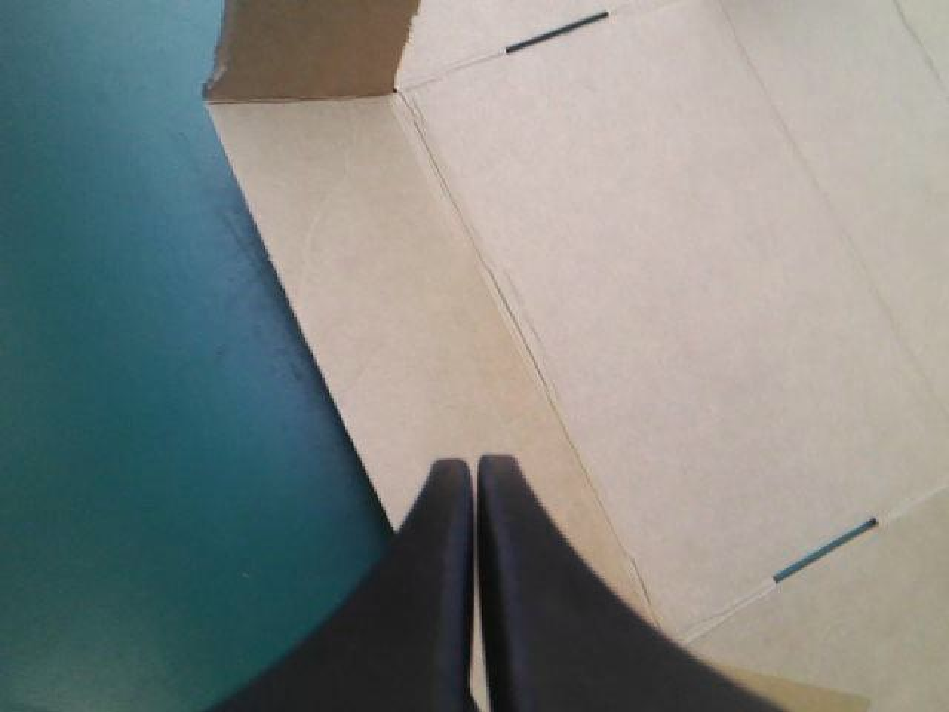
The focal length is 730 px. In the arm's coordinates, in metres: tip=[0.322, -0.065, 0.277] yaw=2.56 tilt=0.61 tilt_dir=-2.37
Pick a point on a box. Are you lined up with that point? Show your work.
Box: pixel (668, 297)
Going straight down, the gripper lands at: (402, 502)
Gap right in the picture: about 0.128 m
Gap up in the picture: about 0.093 m
Picture right, in the arm's axes = (cos(yaw), sin(yaw)) = (cos(2.56), sin(2.56)) = (-0.836, 0.549)
Picture up, in the arm's axes = (-sin(yaw), cos(yaw)) = (-0.549, -0.836)
Move = gap right * picture right + gap up * picture up = 0.128 * (-0.836, 0.549) + 0.093 * (-0.549, -0.836) = (-0.158, -0.007) m
Target = tip + move = (0.322, -0.065) + (-0.158, -0.007) = (0.164, -0.072) m
Distance to move = sqrt((-0.158)^2 + (-0.007)^2) = 0.158 m
Lined up (within 0.02 m)? 0.158 >= 0.02, so no
